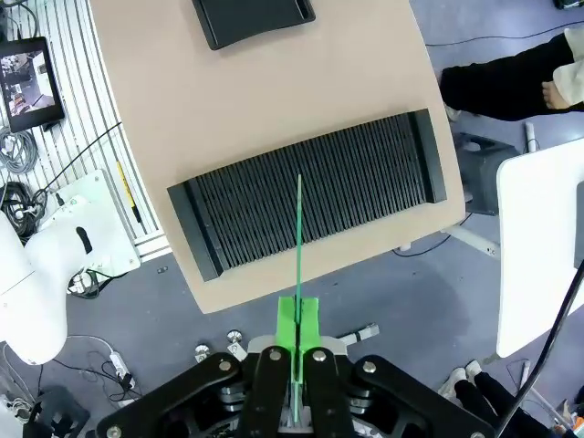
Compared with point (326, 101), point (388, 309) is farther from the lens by 116 centimetres.
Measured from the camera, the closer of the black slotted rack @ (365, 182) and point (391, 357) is the black slotted rack @ (365, 182).
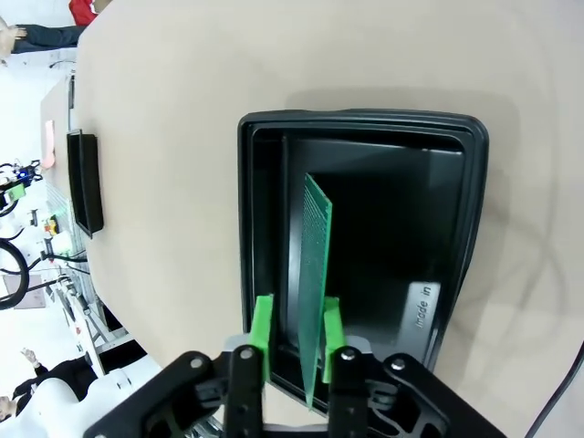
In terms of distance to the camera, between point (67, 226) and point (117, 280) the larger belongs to point (67, 226).
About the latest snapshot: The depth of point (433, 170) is 15 centimetres.
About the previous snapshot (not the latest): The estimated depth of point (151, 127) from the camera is 53 centimetres.
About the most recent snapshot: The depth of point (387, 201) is 17 centimetres.
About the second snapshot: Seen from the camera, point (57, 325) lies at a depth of 235 centimetres.
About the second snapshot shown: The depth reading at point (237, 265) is 27 centimetres.
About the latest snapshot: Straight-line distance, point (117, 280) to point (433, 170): 55 centimetres.
